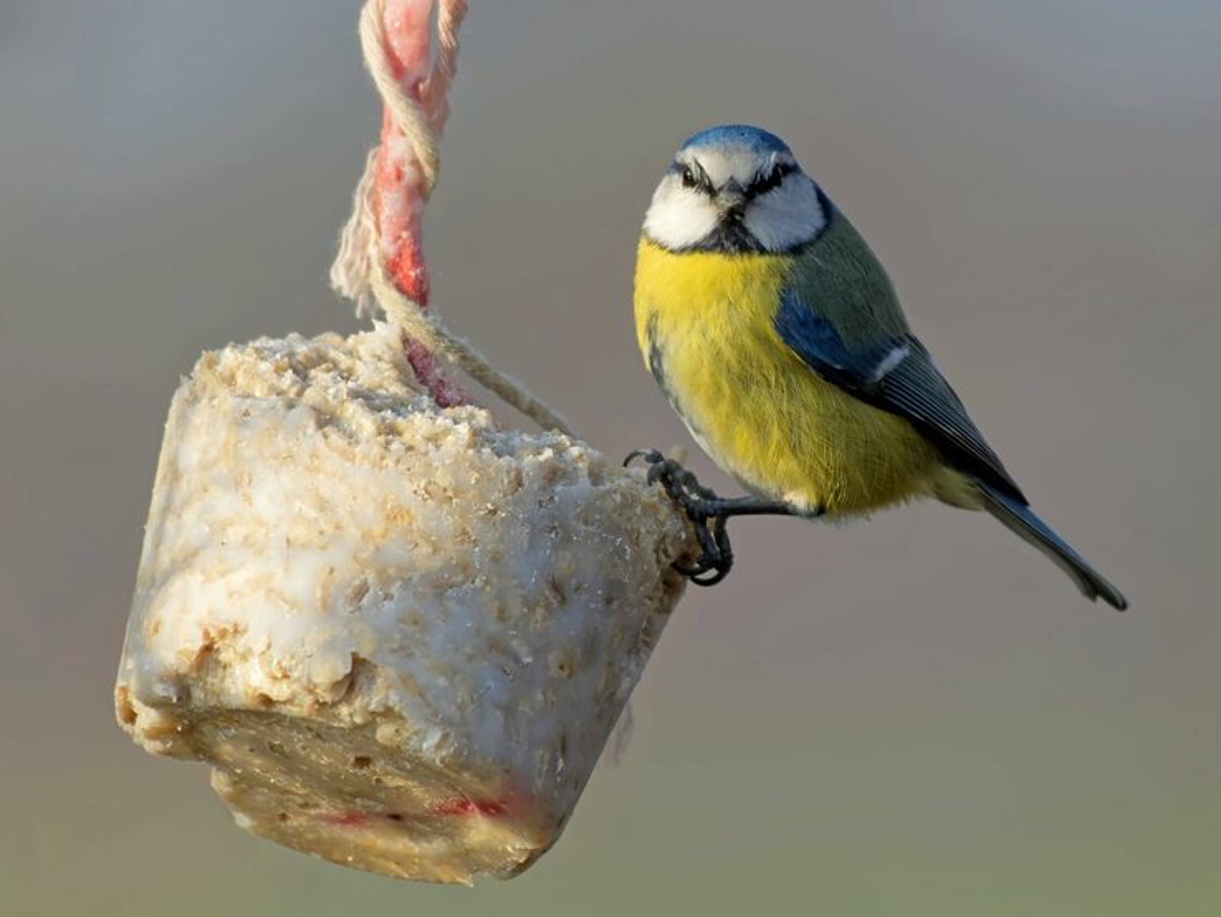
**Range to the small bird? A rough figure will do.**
Approximately 0.42 m.

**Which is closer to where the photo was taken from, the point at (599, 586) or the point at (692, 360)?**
The point at (599, 586).

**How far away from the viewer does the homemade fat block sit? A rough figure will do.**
Approximately 0.34 m.

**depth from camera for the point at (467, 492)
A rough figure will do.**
Approximately 0.34 m.

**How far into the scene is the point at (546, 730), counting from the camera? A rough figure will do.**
Approximately 0.35 m.

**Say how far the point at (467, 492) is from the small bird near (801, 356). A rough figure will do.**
Approximately 0.10 m.

